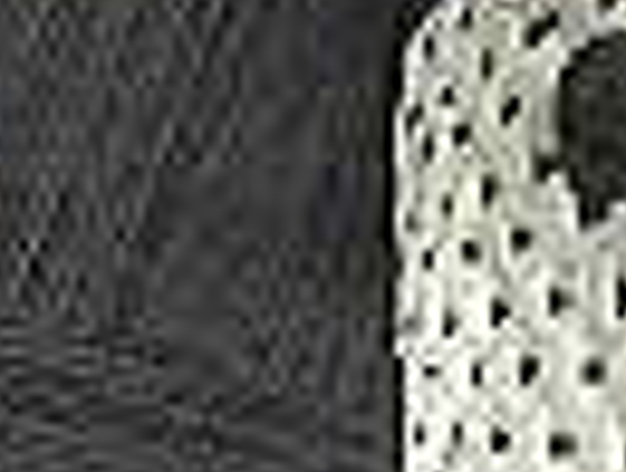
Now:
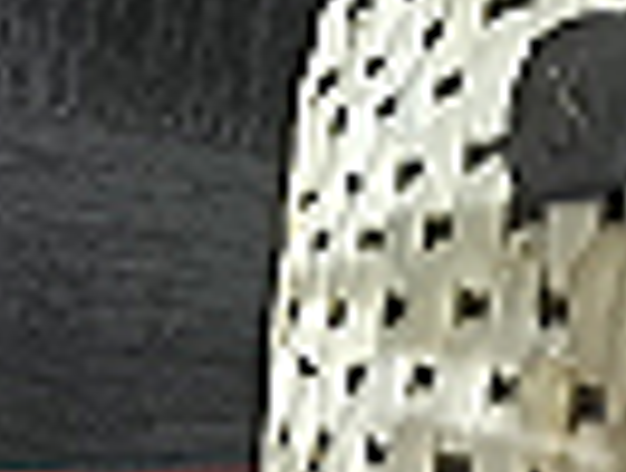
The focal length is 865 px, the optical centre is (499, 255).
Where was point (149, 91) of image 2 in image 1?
out of view
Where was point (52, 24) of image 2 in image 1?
hidden
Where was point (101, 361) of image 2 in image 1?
out of view
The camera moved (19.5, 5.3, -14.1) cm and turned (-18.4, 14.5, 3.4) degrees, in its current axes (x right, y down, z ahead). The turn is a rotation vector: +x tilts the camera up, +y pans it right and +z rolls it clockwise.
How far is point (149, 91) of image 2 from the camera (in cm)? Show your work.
In image 1: out of view, so can't triangulate
Estimated depth ≈ 48.0 cm
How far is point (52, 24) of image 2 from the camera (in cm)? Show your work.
In image 1: hidden, so can't triangulate
Estimated depth ≈ 44.8 cm
